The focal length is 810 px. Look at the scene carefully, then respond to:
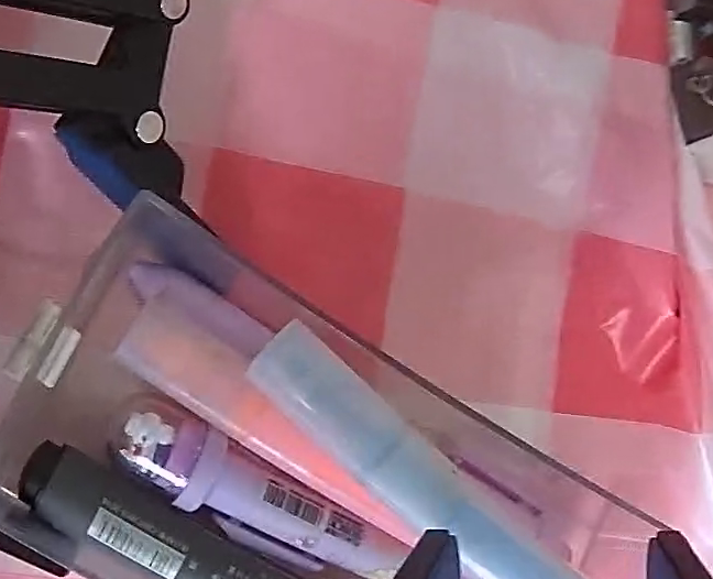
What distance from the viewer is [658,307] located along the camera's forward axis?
241mm

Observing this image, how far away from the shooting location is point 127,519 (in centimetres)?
18.0

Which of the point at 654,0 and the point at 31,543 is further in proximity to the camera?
the point at 654,0

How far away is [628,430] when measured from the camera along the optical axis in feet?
0.807

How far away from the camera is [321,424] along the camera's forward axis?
17.9 cm

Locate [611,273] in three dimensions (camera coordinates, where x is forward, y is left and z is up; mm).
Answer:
(243, -77, 5)

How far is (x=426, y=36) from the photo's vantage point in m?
0.236

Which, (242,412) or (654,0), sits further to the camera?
(654,0)

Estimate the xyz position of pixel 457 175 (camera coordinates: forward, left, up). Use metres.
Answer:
(0.237, -0.029, 0.033)

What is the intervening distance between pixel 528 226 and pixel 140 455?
130mm

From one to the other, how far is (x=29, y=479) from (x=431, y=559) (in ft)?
0.333

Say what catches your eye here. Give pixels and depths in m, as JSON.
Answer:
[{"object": "blue highlighter", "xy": [442, 489], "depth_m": 0.179}]

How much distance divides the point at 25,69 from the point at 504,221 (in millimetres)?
144

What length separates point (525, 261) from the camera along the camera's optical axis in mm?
241

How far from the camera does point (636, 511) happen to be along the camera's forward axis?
23.9 centimetres

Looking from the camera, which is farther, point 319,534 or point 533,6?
point 533,6

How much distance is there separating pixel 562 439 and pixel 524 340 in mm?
33

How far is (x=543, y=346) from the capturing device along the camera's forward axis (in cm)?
24.2
